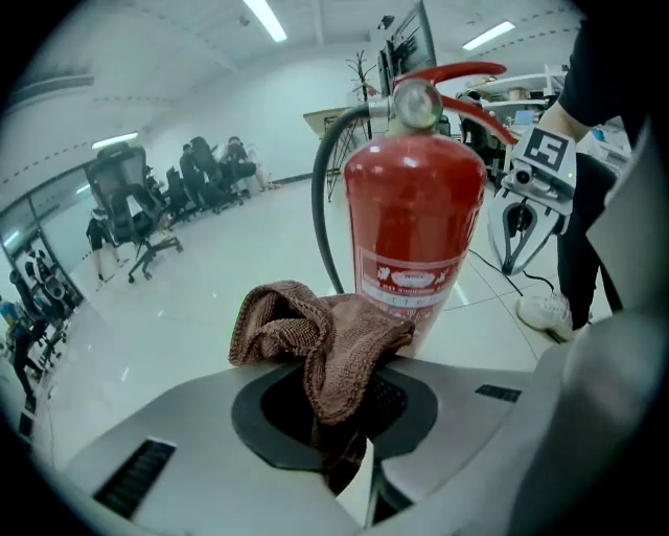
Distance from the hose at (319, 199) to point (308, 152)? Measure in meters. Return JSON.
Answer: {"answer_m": 3.448}
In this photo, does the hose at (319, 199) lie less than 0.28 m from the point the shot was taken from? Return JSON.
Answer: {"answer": true}
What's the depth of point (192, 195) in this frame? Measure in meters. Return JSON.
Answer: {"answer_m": 2.546}
